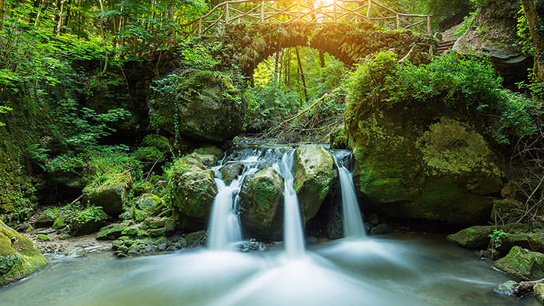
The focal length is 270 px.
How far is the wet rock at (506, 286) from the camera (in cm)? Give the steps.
Opposite edges: (493, 291), (517, 283)
True size: about 28.5 cm
Apparent size = sqrt((517 - 493)^2 + (291 - 283)^2) = 25 px
Depth = focal length * true size / apparent size = 270 * 28.5 / 25 = 307.8 cm
